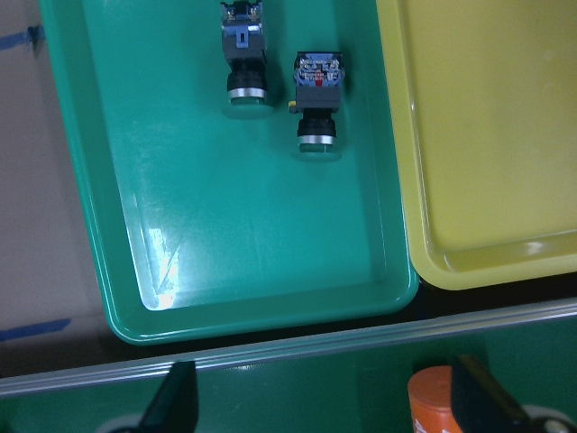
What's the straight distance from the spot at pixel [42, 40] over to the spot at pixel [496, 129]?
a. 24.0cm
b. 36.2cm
b

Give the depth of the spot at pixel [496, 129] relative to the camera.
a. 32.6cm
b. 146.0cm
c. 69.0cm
a

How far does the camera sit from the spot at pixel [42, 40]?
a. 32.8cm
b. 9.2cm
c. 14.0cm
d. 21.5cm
a

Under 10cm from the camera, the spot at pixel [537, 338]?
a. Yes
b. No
b

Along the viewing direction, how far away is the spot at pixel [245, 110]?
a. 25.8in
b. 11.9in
b

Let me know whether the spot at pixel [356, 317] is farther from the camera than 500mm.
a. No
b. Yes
a

